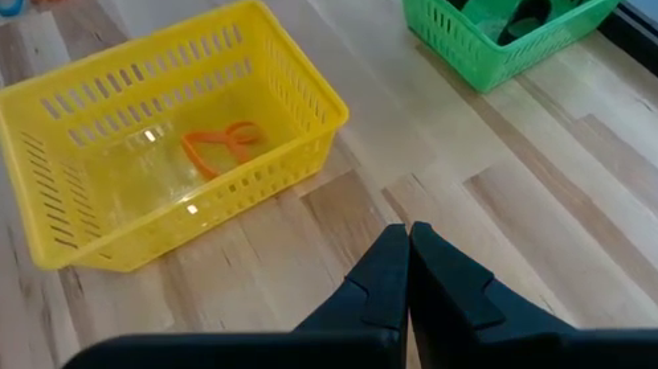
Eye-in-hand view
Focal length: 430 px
Question: how far is the surface at (551,41) from the surface at (203,44) in real life
A. 9 in
B. 5 in
Answer: A

Question: Next: the surface at (197,177) or the surface at (442,356), which is closer to the camera?
A. the surface at (197,177)
B. the surface at (442,356)
Answer: B

Question: Between the surface at (408,81) and the surface at (363,233), which is at greater depth?
A. the surface at (363,233)
B. the surface at (408,81)
Answer: B

